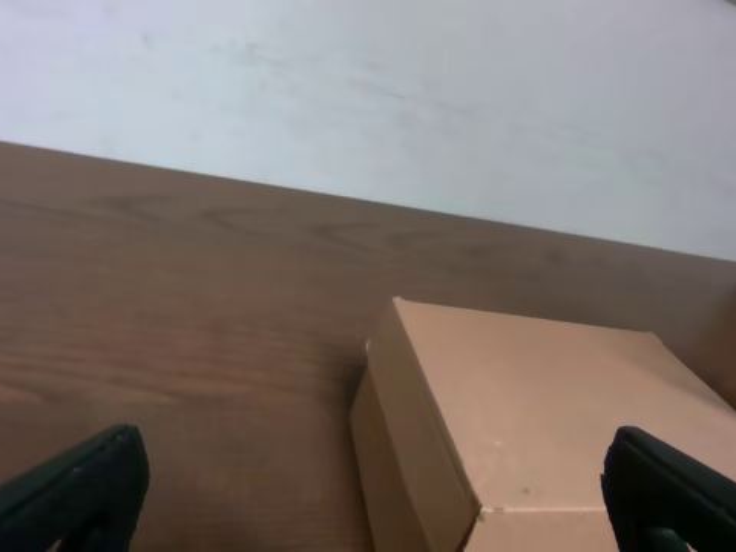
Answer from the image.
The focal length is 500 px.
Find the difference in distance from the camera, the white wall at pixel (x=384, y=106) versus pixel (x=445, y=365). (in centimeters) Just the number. 35.5
